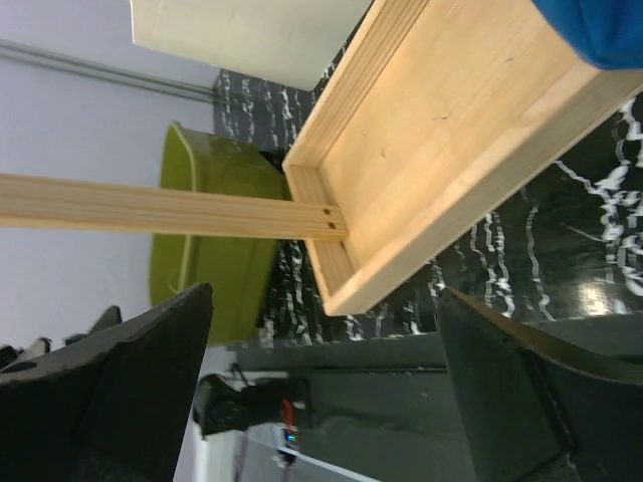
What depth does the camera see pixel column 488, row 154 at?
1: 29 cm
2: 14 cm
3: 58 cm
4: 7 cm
1

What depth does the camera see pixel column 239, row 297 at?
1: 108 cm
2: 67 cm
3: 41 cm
2

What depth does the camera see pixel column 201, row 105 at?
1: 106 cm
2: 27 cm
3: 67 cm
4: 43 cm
1

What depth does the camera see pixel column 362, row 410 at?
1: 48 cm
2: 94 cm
1

